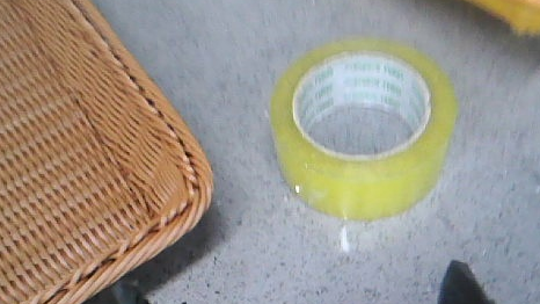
- Horizontal direction for moving the tape at (356, 72) to the brown basket at (72, 173)? (left/right)
Options: left | right
- left
- Is the tape at (356, 72) less than 7.3 cm wide?
Options: No | Yes
- No
- Considering only the image's vertical axis, to reach the brown basket at (72, 173), which way does the tape at (356, 72) need to move?
Options: up | down
- down
